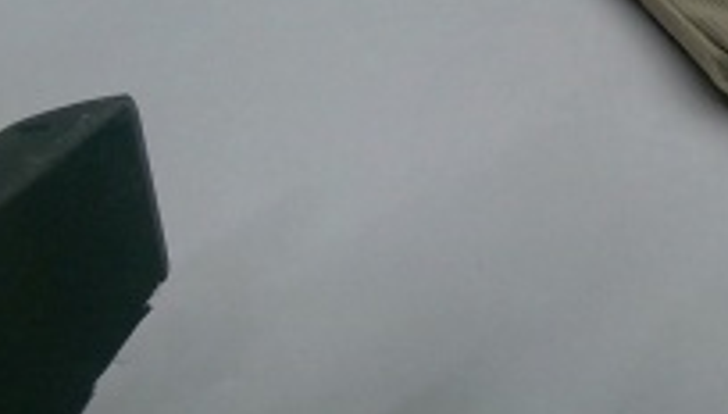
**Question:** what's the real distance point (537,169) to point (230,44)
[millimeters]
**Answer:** About 77 millimeters.

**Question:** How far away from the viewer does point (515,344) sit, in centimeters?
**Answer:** About 12.9 centimeters.

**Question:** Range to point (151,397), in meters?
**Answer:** About 0.131 meters.

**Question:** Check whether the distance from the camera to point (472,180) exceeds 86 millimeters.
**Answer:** Yes.

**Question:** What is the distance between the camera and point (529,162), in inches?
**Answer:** About 6.0 inches.

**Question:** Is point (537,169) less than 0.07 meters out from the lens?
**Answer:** No.

